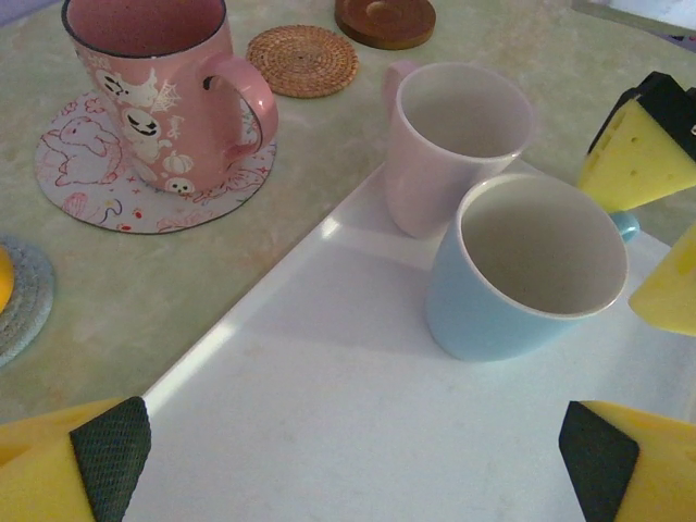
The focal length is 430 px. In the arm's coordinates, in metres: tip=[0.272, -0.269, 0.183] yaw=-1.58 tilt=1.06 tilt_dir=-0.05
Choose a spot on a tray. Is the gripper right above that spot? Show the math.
Tray: at (318, 407)
Going straight down, the gripper lands at: (328, 469)
Offset right in the picture ≈ -0.007 m
Offset up in the picture ≈ 0.034 m
Picture right, in the arm's axes = (cos(yaw), sin(yaw)) = (cos(-1.58), sin(-1.58)) = (-0.009, -1.000)
Picture up, in the arm's axes = (-sin(yaw), cos(yaw)) = (1.000, -0.009)
Move = offset right × picture right + offset up × picture up = -0.007 × (-0.009, -1.000) + 0.034 × (1.000, -0.009) = (0.034, 0.007) m
Target = tip + move = (0.272, -0.269) + (0.034, 0.007) = (0.306, -0.262) m
Length of the move = √(0.034² + 0.007²) = 0.035 m
Lined up (within 0.02 m)? 0.035 ≥ 0.02, so no
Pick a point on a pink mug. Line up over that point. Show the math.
Pink mug: at (163, 67)
Going straight down, the gripper lands at: (328, 469)
Offset right in the picture ≈ -0.099 m
Offset up in the picture ≈ 0.178 m
Picture right, in the arm's axes = (cos(yaw), sin(yaw)) = (cos(-1.58), sin(-1.58)) = (-0.009, -1.000)
Picture up, in the arm's axes = (-sin(yaw), cos(yaw)) = (1.000, -0.009)
Move = offset right × picture right + offset up × picture up = -0.099 × (-0.009, -1.000) + 0.178 × (1.000, -0.009) = (0.179, 0.097) m
Target = tip + move = (0.272, -0.269) + (0.179, 0.097) = (0.451, -0.172) m
Length of the move = √(0.179² + 0.097²) = 0.204 m
Lined up before moving (within 0.02 m)? 0.204 ≥ 0.02, so no
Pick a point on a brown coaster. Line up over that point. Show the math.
Brown coaster: at (383, 24)
Going straight down, the gripper lands at: (328, 469)
Offset right in the picture ≈ 0.039 m
Offset up in the picture ≈ 0.419 m
Picture right, in the arm's axes = (cos(yaw), sin(yaw)) = (cos(-1.58), sin(-1.58)) = (-0.009, -1.000)
Picture up, in the arm's axes = (-sin(yaw), cos(yaw)) = (1.000, -0.009)
Move = offset right × picture right + offset up × picture up = 0.039 × (-0.009, -1.000) + 0.419 × (1.000, -0.009) = (0.419, -0.043) m
Target = tip + move = (0.272, -0.269) + (0.419, -0.043) = (0.691, -0.312) m
Length of the move = √(0.419² + (-0.043)²) = 0.421 m
Lined up before moving (within 0.02 m)? 0.421 ≥ 0.02, so no
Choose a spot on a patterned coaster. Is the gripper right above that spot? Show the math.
Patterned coaster: at (25, 314)
Going straight down, the gripper lands at: (328, 469)
Offset right in the picture ≈ -0.190 m
Offset up in the picture ≈ 0.079 m
Picture right, in the arm's axes = (cos(yaw), sin(yaw)) = (cos(-1.58), sin(-1.58)) = (-0.009, -1.000)
Picture up, in the arm's axes = (-sin(yaw), cos(yaw)) = (1.000, -0.009)
Move = offset right × picture right + offset up × picture up = -0.190 × (-0.009, -1.000) + 0.079 × (1.000, -0.009) = (0.081, 0.189) m
Target = tip + move = (0.272, -0.269) + (0.081, 0.189) = (0.353, -0.080) m
Length of the move = √(0.081² + 0.189²) = 0.206 m
Lined up (within 0.02 m)? 0.206 ≥ 0.02, so no
